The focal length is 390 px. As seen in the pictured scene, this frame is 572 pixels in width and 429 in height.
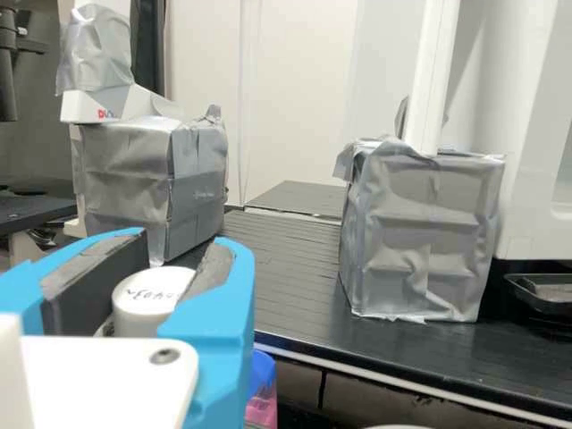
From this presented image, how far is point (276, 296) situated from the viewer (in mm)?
292

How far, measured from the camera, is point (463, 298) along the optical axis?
10.56 inches

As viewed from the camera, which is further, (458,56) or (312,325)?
(458,56)

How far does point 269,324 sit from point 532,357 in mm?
160

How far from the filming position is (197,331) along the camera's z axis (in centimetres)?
7.6

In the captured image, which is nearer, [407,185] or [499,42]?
[407,185]

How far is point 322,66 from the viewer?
1.048 meters

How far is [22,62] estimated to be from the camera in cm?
101.9

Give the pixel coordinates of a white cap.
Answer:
(143, 308)

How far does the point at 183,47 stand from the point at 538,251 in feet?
3.789

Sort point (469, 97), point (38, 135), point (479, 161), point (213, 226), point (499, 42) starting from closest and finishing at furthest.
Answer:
1. point (479, 161)
2. point (499, 42)
3. point (469, 97)
4. point (213, 226)
5. point (38, 135)

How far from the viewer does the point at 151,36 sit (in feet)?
3.724

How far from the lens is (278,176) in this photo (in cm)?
116.2

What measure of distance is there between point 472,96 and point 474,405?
22.4cm

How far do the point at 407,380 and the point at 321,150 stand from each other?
0.923 m

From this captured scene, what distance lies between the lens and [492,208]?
0.829 ft

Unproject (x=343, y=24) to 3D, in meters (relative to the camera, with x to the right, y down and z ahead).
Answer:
(0.140, -0.488, 1.009)

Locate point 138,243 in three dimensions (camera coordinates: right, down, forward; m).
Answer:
(-0.050, 0.010, 0.131)
